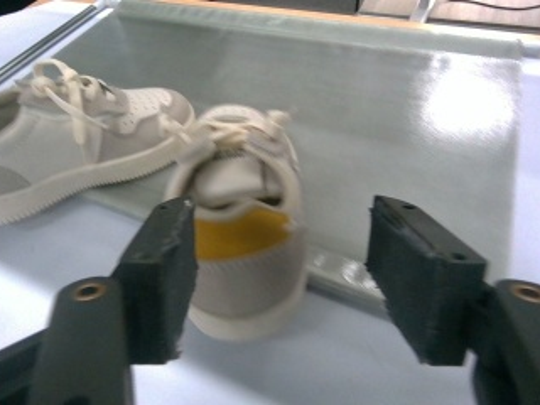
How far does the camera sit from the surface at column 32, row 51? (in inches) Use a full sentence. Relative to the camera, the surface at column 32, row 51 sits at a depth of 14.8 in.
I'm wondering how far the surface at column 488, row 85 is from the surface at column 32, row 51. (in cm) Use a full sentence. Measured point to point, the surface at column 32, row 51 and the surface at column 488, row 85 are 43.6 cm apart.
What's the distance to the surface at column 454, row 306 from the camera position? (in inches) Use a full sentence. Looking through the camera, the surface at column 454, row 306 is about 2.9 in away.
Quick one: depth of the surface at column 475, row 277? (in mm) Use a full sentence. Along the camera's viewing axis, the surface at column 475, row 277 is 72 mm out.
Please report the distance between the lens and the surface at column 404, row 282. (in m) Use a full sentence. Relative to the camera, the surface at column 404, row 282 sits at a depth of 0.085 m.
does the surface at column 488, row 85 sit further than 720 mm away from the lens no
